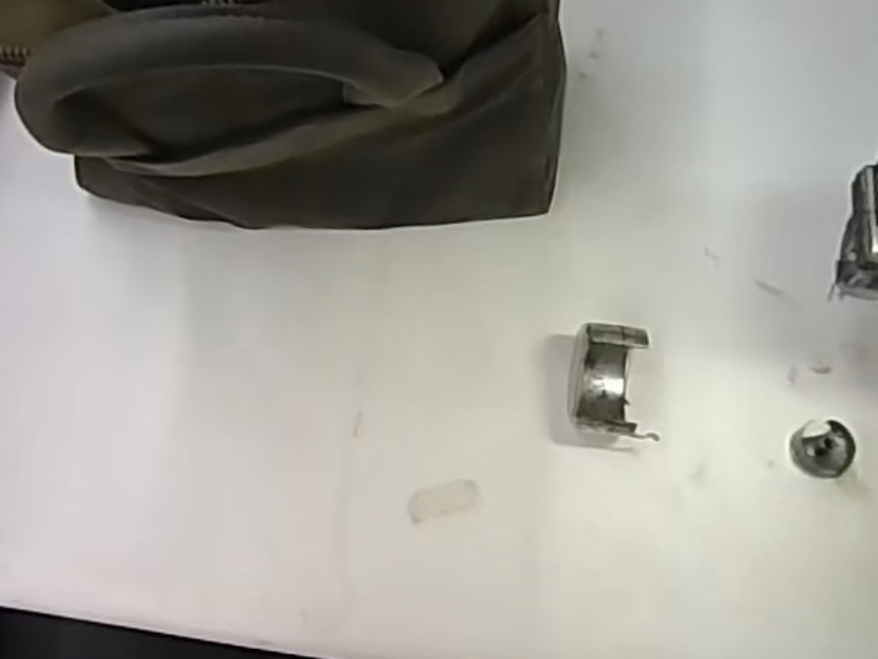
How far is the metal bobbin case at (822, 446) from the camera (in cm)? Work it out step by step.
Opposite edges: (788, 449), (856, 449)
Actual size ~ 3.0 cm
Apparent size = 856 - 788 = 68 px
Focal length ~ 890 px
Depth = focal length * actual size / apparent size = 890 * 3.0 / 68 = 39.3 cm
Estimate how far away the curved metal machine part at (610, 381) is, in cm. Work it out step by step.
Opposite edges: (615, 324), (615, 438)
Actual size ~ 5.0 cm
Apparent size = 438 - 324 = 114 px
Depth = focal length * actual size / apparent size = 890 * 5.0 / 114 = 39.0 cm
